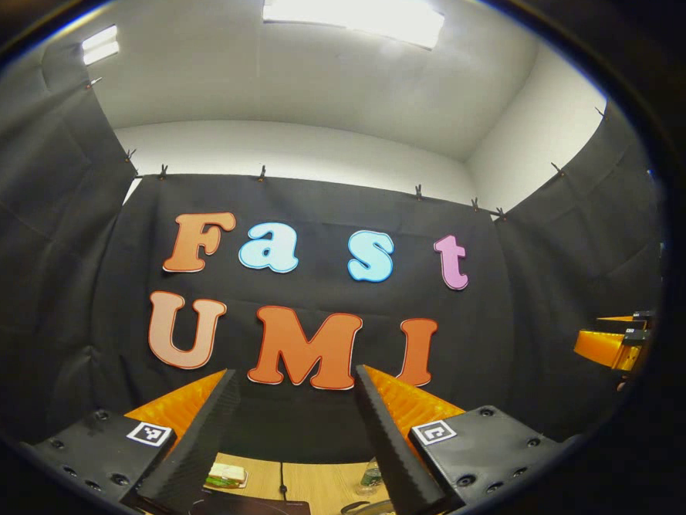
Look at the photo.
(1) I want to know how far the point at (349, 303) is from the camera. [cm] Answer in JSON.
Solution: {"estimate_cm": 81.7}
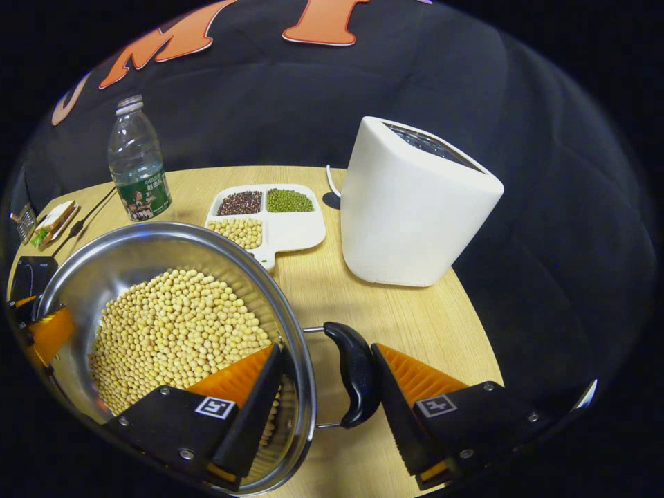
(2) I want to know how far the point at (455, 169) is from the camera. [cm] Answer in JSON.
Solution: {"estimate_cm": 12.3}
